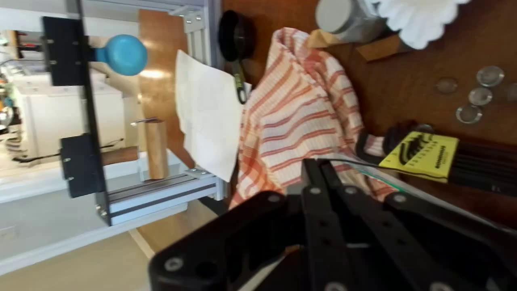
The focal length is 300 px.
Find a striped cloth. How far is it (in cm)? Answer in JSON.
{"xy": [299, 125], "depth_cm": 44.7}
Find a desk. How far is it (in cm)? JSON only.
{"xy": [408, 101], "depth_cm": 37.2}
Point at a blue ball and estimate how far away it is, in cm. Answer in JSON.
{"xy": [127, 55], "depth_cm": 50.9}
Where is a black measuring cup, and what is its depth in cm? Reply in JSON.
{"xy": [235, 36], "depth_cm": 57.0}
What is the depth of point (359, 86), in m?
0.418
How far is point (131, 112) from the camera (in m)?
3.359
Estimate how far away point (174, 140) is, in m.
0.856
